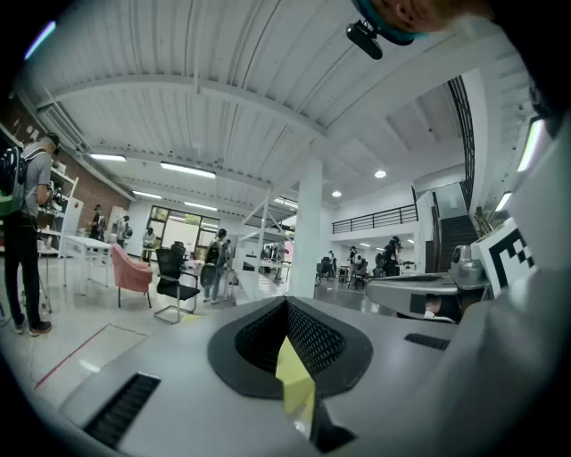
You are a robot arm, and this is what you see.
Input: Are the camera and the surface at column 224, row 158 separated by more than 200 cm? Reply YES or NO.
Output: YES.
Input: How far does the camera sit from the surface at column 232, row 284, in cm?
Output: Approx. 307.8 cm.
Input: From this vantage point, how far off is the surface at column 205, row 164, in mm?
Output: Approx. 2624 mm.
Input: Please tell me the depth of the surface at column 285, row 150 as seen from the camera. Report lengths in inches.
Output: Approx. 83.5 in.
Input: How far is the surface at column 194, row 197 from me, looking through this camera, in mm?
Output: Approx. 4063 mm.
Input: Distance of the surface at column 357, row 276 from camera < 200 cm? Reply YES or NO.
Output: NO.
